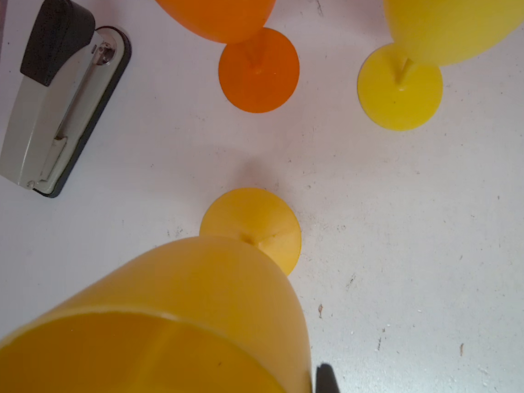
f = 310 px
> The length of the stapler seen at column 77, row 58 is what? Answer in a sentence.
The real-world length of the stapler seen at column 77, row 58 comes to approximately 14.3 cm.
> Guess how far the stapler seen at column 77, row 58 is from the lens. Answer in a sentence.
In camera coordinates, the stapler seen at column 77, row 58 has a depth of 25.2 cm.
